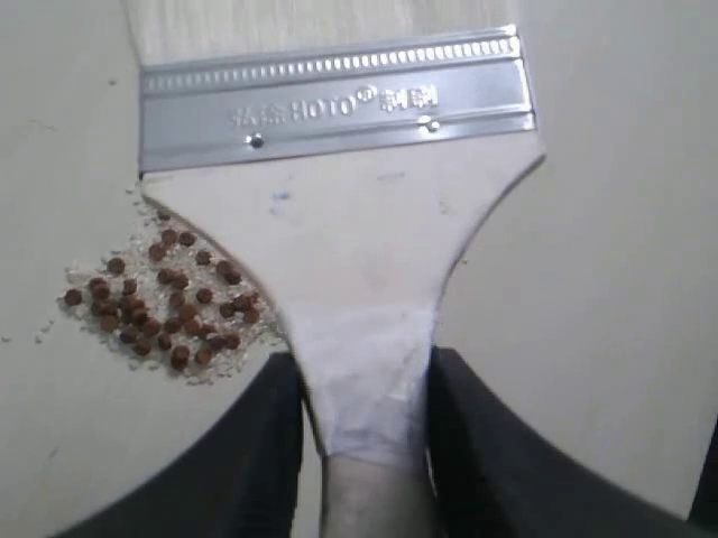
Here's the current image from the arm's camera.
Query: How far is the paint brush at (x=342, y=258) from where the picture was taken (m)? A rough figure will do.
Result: 0.10 metres
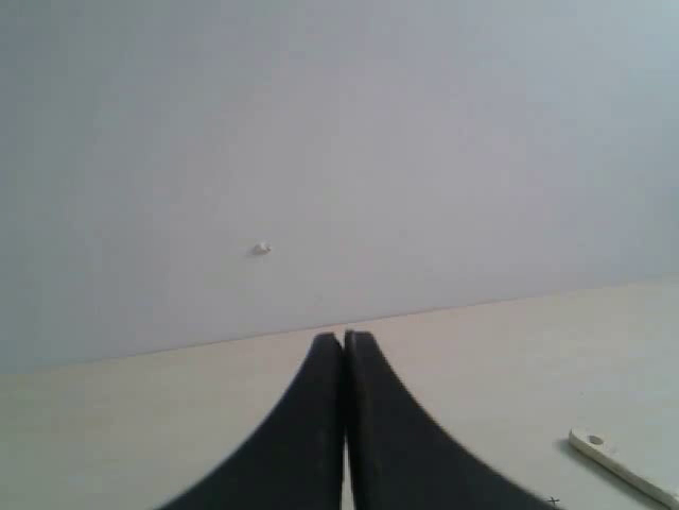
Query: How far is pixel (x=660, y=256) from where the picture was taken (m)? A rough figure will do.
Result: 0.90 metres
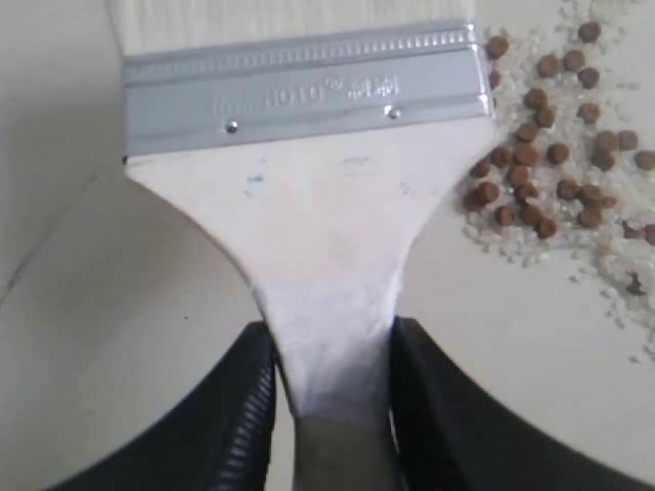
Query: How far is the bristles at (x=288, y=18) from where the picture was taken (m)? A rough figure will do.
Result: 0.11 metres
